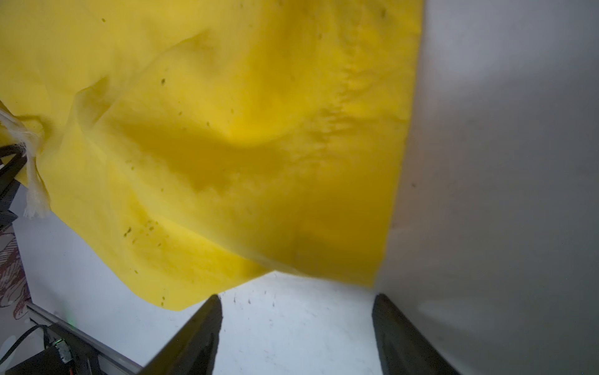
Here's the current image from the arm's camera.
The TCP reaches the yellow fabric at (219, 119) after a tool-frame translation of 4 centimetres to the left, 7 centimetres up and 4 centimetres forward.
